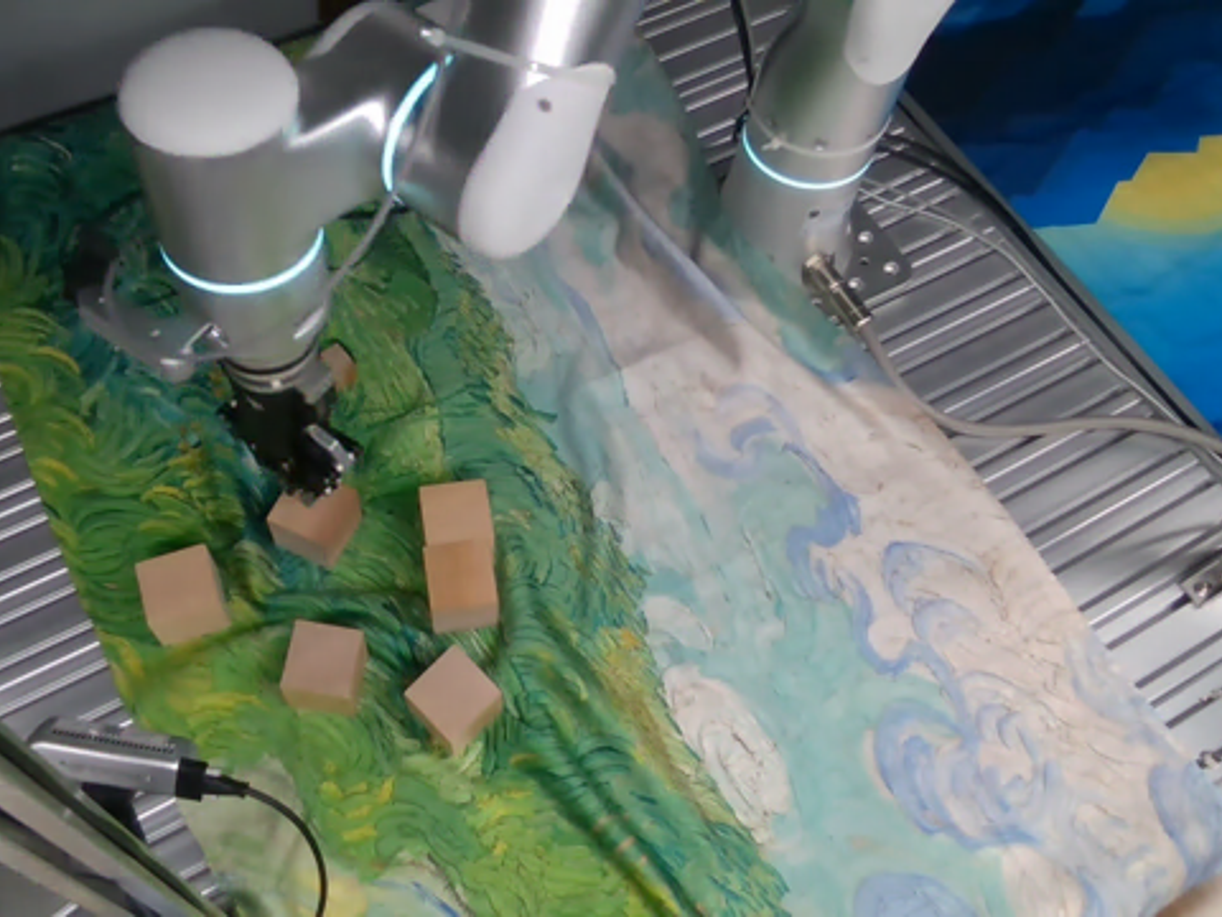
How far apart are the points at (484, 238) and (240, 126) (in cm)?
14.8
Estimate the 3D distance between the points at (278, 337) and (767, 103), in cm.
52.6
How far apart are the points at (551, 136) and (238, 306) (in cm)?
22.5
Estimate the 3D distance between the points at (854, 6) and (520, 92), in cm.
38.9
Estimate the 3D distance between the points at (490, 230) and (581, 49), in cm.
10.9
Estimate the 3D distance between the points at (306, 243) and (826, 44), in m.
0.490
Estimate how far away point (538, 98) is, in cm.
63.8
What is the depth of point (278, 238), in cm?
69.2
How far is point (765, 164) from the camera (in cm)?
108.8
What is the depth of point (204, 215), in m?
0.660
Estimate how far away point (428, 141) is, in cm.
66.2
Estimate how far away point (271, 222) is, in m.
0.679
